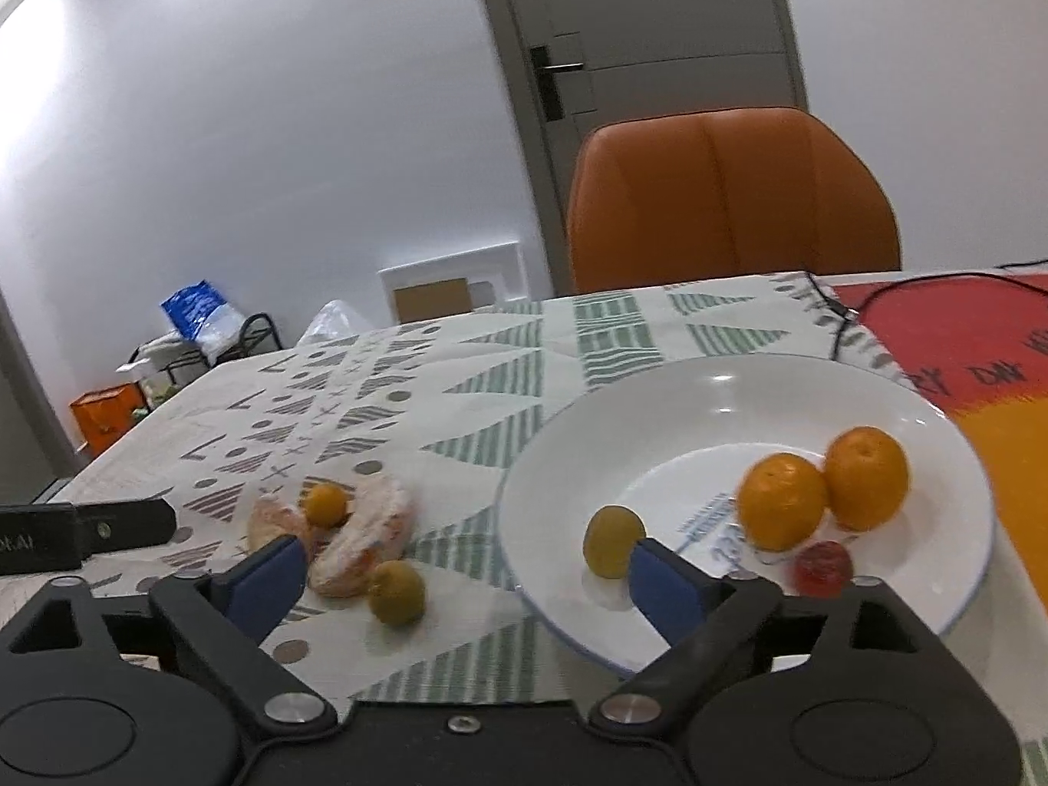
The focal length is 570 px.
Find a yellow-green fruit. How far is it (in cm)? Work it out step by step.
Pixel: (611, 535)
Edge pixels: (595, 572), (628, 509)
Span in the image = √((628 - 595)² + (572 - 509)²) = 71 px
True span ≈ 2.8 cm
Distance = focal length × true span / span in the image = 570 × 2.8 / 71 = 22.5 cm
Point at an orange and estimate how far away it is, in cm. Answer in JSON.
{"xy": [326, 503], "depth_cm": 30.6}
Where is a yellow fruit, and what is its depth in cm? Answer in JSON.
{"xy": [782, 493], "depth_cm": 19.2}
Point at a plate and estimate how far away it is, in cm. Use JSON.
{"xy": [667, 441], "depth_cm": 27.6}
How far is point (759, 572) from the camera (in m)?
0.20
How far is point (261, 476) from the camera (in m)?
0.36
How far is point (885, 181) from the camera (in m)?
0.99
